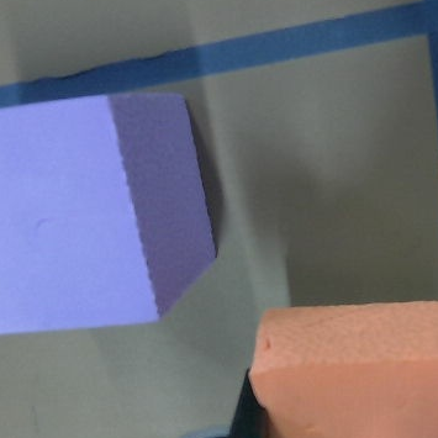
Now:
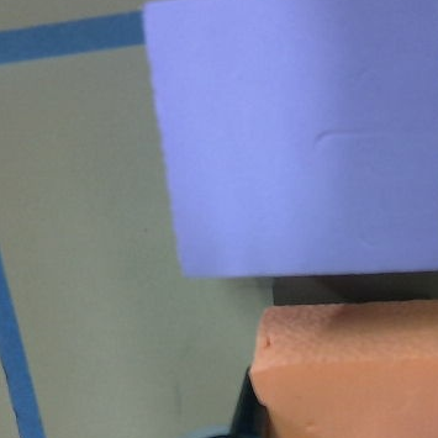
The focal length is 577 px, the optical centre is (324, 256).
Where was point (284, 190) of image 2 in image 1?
[20, 266]
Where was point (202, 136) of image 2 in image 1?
out of view
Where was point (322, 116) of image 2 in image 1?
[38, 208]
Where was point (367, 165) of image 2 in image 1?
[78, 244]
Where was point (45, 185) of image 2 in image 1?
out of view
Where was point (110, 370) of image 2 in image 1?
out of view
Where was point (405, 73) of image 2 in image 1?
[94, 172]
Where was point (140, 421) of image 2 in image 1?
out of view
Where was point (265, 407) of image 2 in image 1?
on the gripper
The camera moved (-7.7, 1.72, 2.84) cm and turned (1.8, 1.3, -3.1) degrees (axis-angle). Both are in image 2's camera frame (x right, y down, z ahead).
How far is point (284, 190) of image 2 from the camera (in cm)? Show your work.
Same point in image 1: (20, 266)
Lens distortion: small
Corrected for the turn = (20, 266) rotated by (-1.8, -1.3, 3.1) degrees = (2, 267)
Shift in x = 2 - 284 = -282 px
Pixels from centre = 2 - 324 = -322 px
Depth = (focal length * move right - pixels from centre * move ahead) / shift = (577 * (-7.7) - (-322) * 2.84) / (-282) = (-4442.9 - (-914.48)) / (-282) = -3528.42 / (-282) = 12.5 cm
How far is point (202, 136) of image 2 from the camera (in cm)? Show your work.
Same point in image 1: out of view, so can't triangulate
Depth ~ 12.4 cm
